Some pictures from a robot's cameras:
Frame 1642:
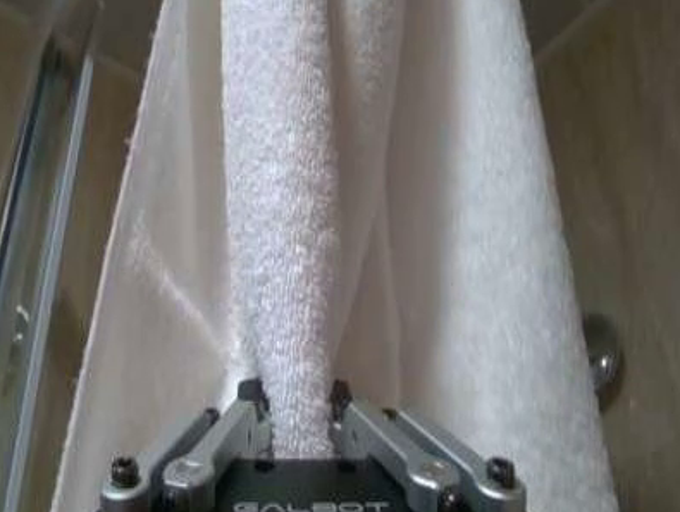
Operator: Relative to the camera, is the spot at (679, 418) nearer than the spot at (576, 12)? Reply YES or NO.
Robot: YES
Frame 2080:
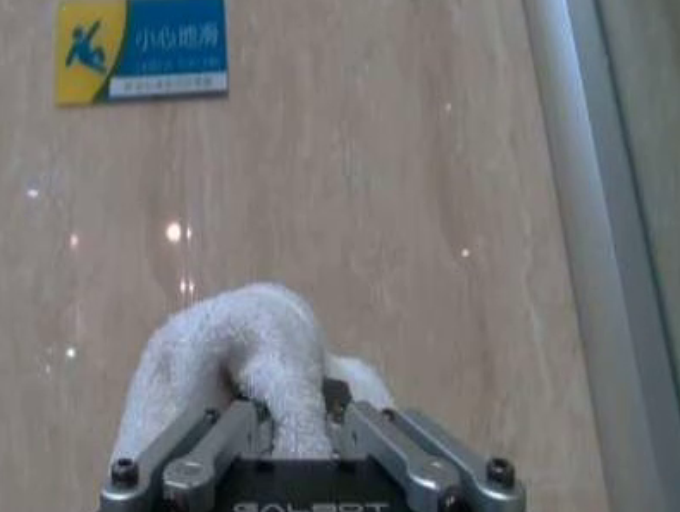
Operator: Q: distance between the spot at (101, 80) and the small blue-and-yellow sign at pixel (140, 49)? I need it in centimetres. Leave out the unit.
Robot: 3.3
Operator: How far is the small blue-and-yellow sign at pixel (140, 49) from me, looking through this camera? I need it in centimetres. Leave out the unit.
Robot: 38.5
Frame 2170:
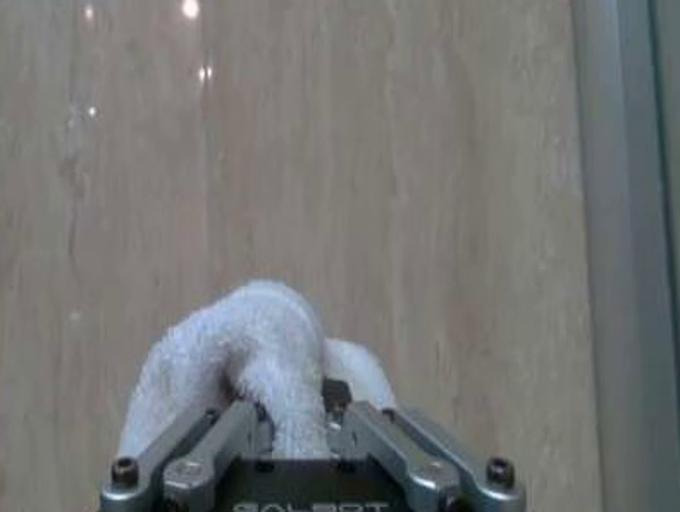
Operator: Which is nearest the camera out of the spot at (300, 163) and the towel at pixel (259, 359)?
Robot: towel at pixel (259, 359)
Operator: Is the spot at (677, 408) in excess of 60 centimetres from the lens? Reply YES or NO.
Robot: NO
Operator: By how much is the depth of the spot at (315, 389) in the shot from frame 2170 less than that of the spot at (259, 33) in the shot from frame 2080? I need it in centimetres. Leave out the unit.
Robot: 22.2
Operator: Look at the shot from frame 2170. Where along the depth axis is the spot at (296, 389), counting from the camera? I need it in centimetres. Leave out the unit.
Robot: 17.4
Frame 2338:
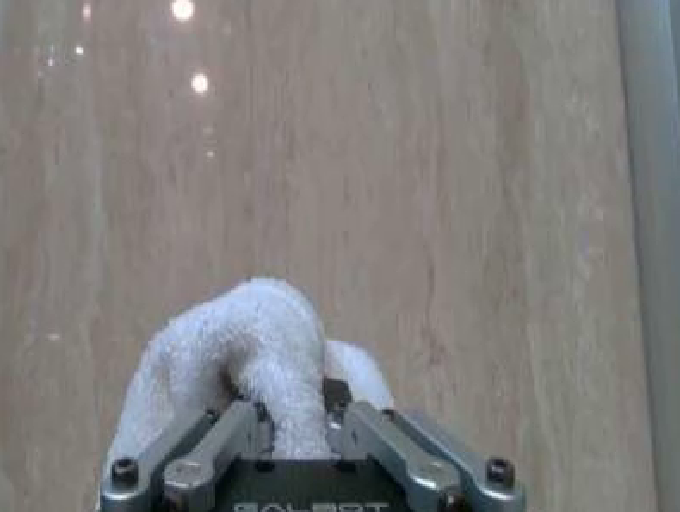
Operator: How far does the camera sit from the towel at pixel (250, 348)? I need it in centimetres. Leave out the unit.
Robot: 17.5
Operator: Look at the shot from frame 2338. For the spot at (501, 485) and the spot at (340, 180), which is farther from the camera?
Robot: spot at (340, 180)
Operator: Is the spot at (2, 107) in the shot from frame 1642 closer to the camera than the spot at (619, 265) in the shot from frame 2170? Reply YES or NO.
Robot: NO
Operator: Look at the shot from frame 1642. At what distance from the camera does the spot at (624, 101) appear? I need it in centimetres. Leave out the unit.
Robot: 99.6
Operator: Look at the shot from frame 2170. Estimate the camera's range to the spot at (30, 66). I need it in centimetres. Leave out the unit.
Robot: 35.9
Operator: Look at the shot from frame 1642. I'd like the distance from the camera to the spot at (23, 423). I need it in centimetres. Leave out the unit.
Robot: 38.8
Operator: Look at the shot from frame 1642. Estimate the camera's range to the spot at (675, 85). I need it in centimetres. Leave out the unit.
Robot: 93.9
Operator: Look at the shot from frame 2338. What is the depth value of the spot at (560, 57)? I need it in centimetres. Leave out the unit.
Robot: 40.0
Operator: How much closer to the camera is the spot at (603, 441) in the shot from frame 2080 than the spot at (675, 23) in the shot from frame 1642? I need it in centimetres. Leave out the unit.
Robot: 58.9
